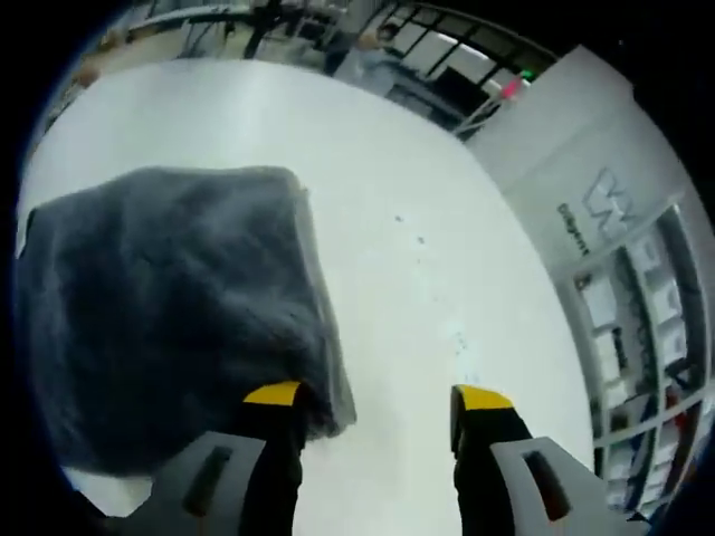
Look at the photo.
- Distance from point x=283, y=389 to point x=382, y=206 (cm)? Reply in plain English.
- The distance is about 21.6 centimeters.
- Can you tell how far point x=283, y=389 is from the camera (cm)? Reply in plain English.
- 9.4 centimeters or so.
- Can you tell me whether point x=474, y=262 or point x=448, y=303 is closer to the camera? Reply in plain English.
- Point x=448, y=303.
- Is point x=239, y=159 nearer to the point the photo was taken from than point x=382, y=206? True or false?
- true
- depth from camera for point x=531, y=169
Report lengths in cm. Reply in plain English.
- It's 180.9 centimeters away.
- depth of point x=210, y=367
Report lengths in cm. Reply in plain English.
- Estimated at 9.3 centimeters.
